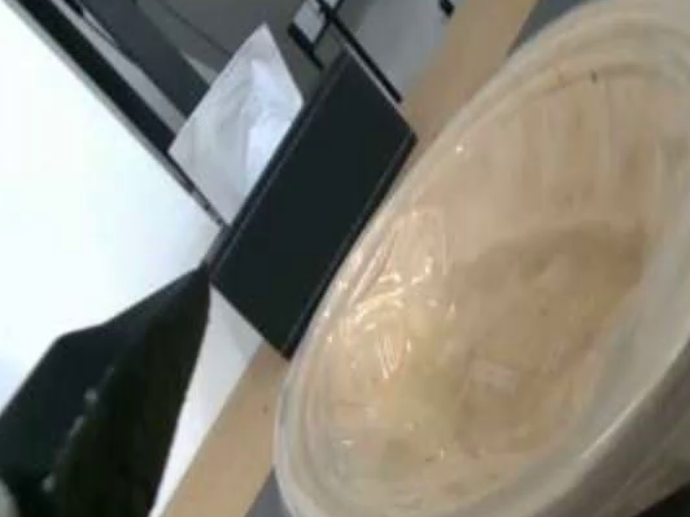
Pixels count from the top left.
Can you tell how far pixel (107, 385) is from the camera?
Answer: Approximately 91 mm.
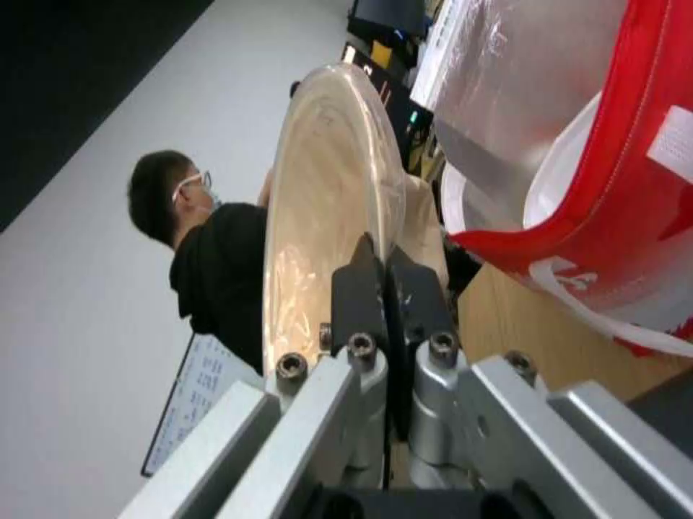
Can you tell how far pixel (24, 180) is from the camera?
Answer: Approximately 2987 mm.
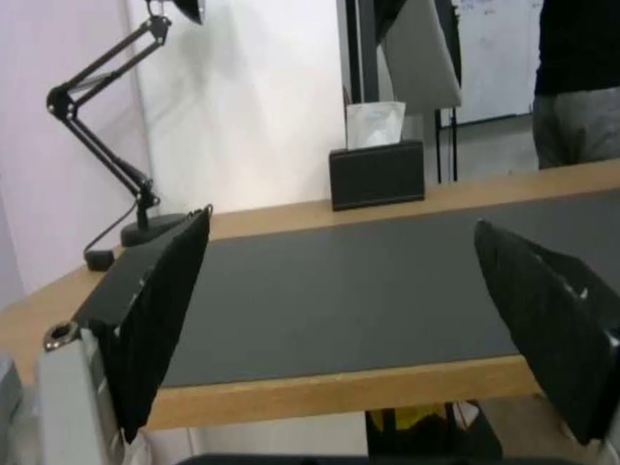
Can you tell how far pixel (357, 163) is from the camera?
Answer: Approximately 715 mm.
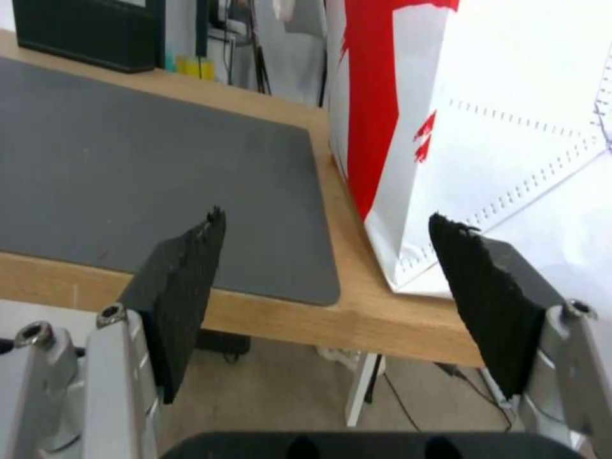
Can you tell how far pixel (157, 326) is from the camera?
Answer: Approximately 83 mm.
